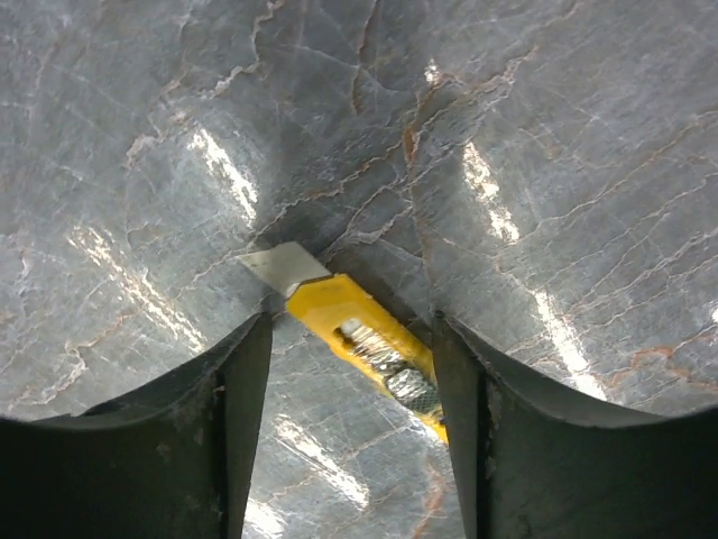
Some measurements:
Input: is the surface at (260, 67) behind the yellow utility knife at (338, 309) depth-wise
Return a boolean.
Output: false
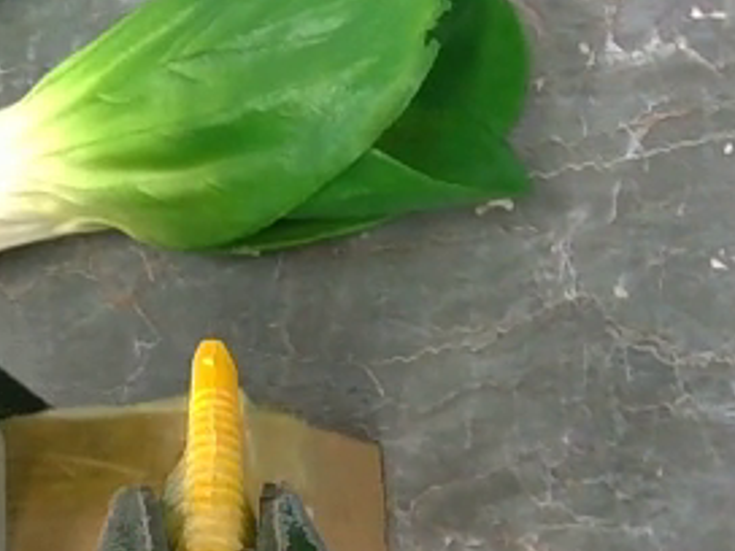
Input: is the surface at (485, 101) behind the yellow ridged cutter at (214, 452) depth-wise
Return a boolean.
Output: true
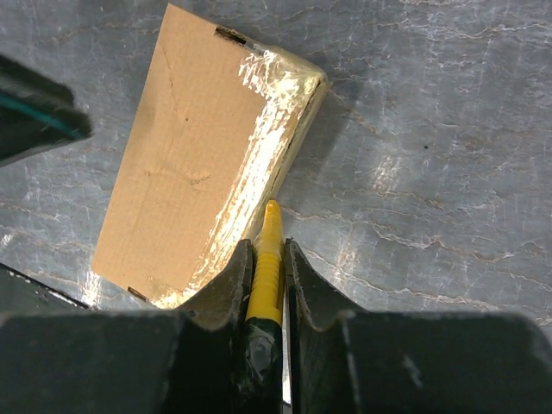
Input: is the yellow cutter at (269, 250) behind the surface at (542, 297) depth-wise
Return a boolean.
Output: false
